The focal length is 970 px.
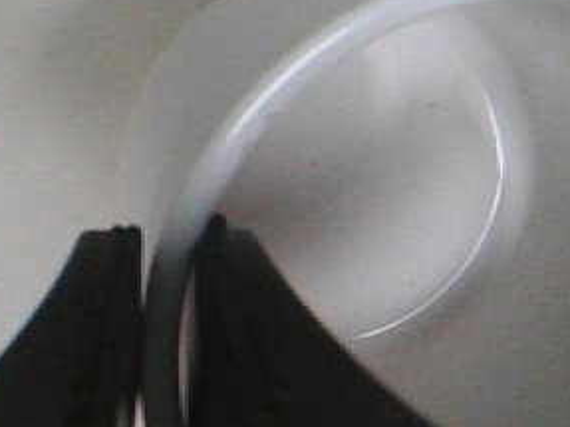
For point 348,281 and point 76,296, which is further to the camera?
point 348,281

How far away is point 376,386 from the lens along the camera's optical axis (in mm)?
86

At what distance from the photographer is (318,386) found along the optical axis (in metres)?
0.085

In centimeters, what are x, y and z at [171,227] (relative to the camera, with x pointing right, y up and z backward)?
(-1.3, -0.2, -11.1)

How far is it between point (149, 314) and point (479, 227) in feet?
0.361

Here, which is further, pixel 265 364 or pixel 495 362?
pixel 495 362

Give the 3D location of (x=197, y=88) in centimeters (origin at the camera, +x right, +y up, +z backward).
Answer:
(-1.8, 2.7, -20.7)

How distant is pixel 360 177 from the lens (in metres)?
0.203

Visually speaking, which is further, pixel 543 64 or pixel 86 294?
pixel 543 64

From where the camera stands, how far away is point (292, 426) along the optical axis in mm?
79

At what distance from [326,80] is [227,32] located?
0.084 feet

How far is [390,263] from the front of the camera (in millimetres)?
209

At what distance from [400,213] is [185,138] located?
0.098m

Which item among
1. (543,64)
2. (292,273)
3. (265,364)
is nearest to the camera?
(265,364)

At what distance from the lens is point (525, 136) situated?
7.89 inches

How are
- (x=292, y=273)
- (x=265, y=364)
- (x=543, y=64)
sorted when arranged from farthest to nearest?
(x=292, y=273)
(x=543, y=64)
(x=265, y=364)

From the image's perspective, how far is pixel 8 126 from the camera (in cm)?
21.0

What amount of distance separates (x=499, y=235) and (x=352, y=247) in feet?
0.096

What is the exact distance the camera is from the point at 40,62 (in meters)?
0.209

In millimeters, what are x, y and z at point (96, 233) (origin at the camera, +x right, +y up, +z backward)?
(-22, -3, -116)

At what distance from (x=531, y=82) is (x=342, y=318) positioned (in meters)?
0.061

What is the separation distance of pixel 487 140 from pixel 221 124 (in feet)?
0.348

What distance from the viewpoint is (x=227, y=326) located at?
0.315ft
